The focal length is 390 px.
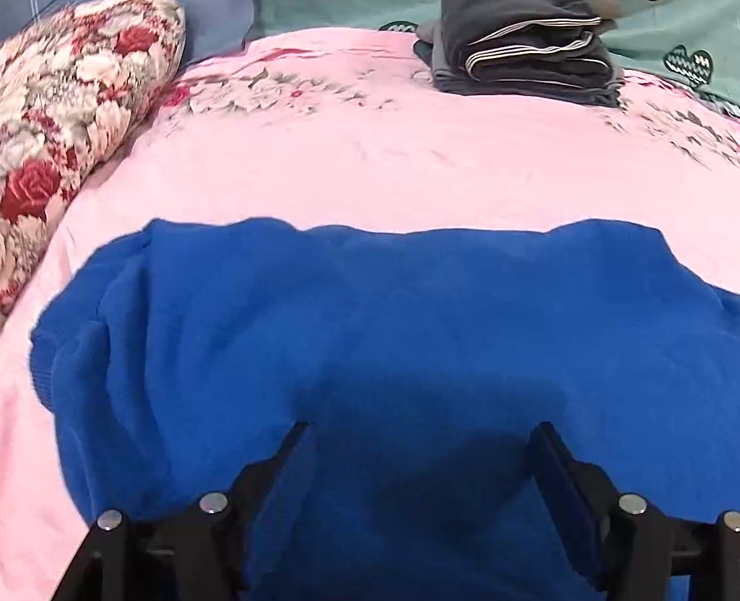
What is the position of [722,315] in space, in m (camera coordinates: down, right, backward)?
(0.004, 0.181, -0.137)

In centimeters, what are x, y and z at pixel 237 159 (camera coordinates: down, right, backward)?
(-12.0, -11.5, -30.1)

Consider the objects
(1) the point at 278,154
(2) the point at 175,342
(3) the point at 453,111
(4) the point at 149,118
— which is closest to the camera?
(2) the point at 175,342

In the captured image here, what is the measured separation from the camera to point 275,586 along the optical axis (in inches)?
3.47

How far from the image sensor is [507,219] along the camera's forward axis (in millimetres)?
230

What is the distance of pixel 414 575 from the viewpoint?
8.9cm

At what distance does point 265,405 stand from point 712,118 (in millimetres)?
819

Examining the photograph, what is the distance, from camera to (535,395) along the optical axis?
0.394 feet

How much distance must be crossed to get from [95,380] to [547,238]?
0.205 metres

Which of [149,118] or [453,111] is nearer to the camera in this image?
[453,111]

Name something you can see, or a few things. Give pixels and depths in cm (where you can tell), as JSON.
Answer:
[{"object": "pink bedspread", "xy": [422, 175], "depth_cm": 26.6}, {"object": "floral pillow", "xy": [28, 150]}]

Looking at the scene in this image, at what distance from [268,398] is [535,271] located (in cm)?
11.7

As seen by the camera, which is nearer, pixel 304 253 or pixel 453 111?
pixel 304 253

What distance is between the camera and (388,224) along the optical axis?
0.753 feet

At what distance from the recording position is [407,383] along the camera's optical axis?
4.84 inches

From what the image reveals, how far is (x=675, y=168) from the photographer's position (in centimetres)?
29.2

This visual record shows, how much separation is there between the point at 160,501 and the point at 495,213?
236mm

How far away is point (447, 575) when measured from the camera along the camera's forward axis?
88 mm
